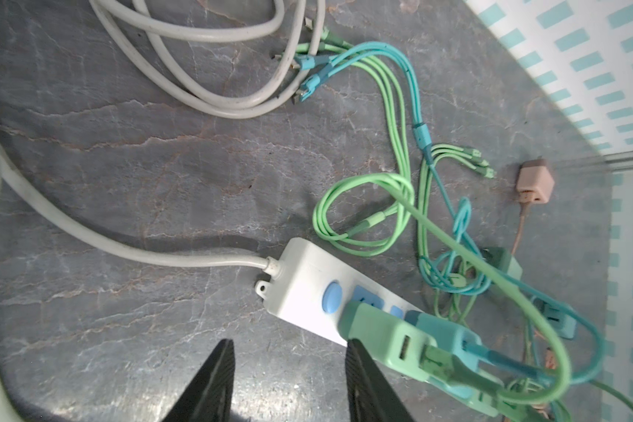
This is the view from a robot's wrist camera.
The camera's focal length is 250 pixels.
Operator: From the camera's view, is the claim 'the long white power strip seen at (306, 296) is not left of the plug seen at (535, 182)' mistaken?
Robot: yes
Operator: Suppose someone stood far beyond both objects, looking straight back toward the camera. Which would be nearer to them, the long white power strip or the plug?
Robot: the plug
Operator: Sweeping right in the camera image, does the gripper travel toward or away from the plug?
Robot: toward
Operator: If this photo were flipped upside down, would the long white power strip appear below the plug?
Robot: no
